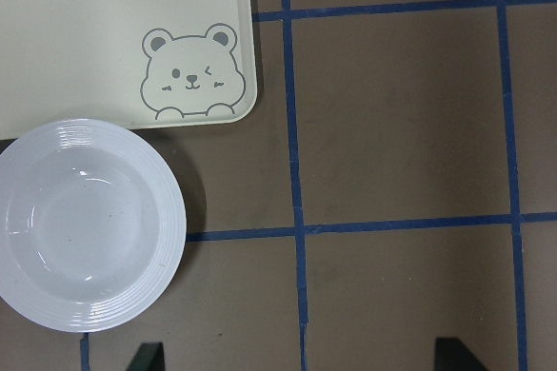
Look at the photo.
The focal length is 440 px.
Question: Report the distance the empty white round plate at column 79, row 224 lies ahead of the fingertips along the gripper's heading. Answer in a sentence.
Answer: The along-axis distance from the fingertips to the empty white round plate works out to 32.7 centimetres.

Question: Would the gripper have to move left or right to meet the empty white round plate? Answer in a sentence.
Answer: From the hand's current position, the empty white round plate is to the left.

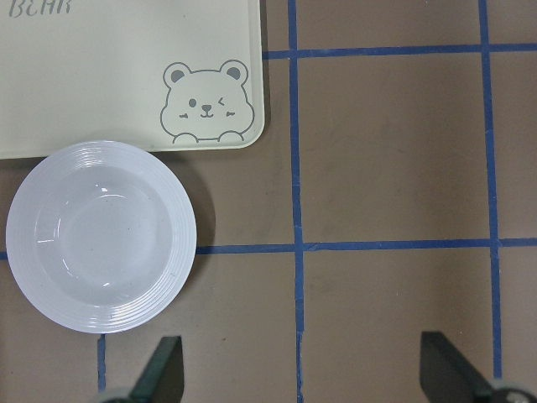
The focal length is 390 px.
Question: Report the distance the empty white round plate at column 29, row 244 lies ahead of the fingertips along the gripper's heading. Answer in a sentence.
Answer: The along-axis distance from the fingertips to the empty white round plate at column 29, row 244 works out to 29.5 centimetres.

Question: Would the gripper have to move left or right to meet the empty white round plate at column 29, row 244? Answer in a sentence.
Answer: From the hand's current position, the empty white round plate at column 29, row 244 is to the left.

